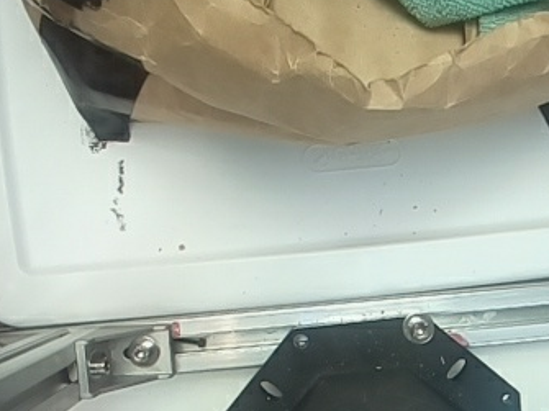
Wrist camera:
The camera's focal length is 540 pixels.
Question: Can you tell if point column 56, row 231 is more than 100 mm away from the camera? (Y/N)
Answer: Y

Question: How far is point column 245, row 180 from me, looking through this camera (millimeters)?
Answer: about 273 mm

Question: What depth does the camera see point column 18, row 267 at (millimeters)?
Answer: about 277 mm

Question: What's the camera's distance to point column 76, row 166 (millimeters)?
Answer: about 280 mm

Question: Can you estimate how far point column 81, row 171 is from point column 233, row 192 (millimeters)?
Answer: about 78 mm

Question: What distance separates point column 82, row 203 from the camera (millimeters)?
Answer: about 278 mm

